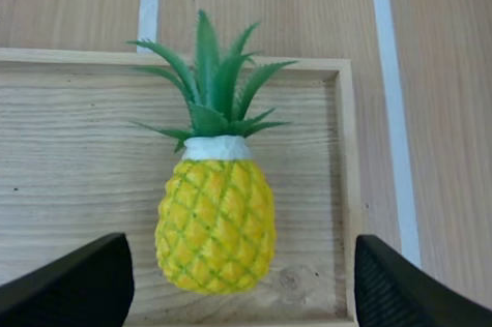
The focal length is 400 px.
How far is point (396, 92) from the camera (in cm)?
27.3
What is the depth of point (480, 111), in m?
0.28
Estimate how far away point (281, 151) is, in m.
0.25
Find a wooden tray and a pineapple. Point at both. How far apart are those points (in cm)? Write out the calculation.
Wooden tray: pixel (56, 172), depth: about 23.0 cm
Pineapple: pixel (215, 234), depth: about 17.5 cm
Difference in the image plane: about 10.5 cm
Depth difference = 23.0 - 17.5 = 5.5 cm
Straight-line distance = sqrt(difference in the image plane^2 + depth difference^2) = sqrt(10.5^2 + 5.5^2) = 11.9 cm
